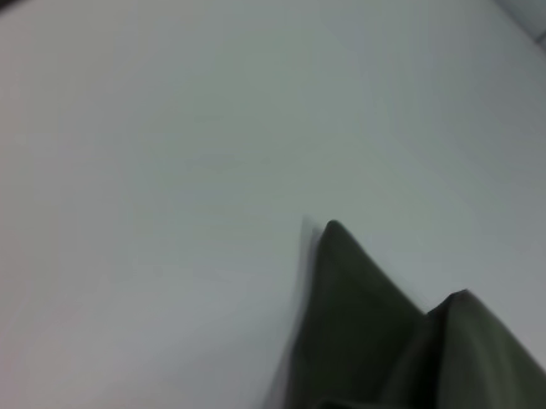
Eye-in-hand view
How far apart, point to point, are pixel (x=437, y=313) and pixel (x=300, y=41) (millimeters)?

212mm

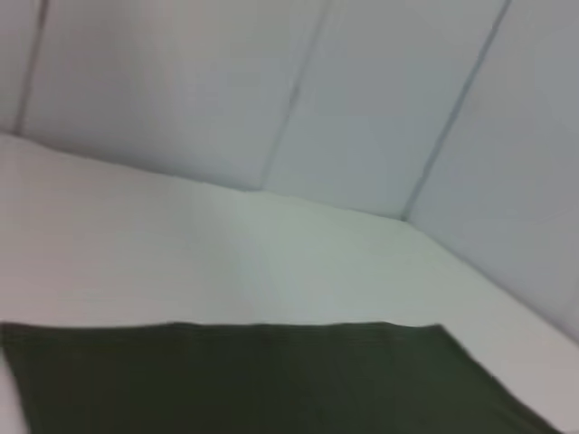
How far apart, point to point, are the shirt at (x=254, y=381) and pixel (x=209, y=94) (millimeters)?

534mm

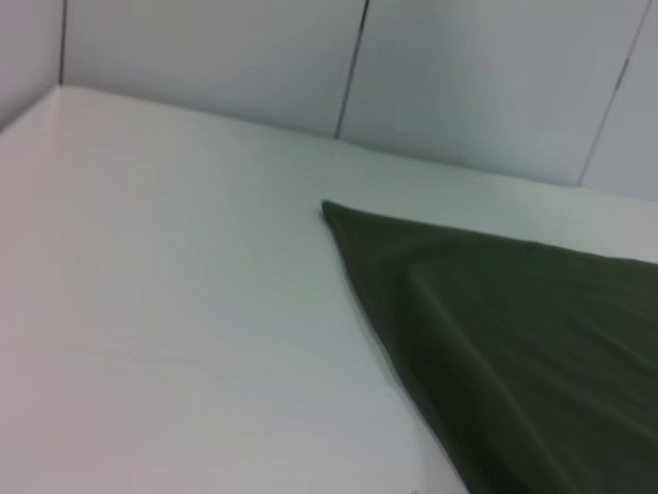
How far apart, point to point, are the shirt at (x=514, y=330) and pixel (x=44, y=424) (millimeters)?

341mm

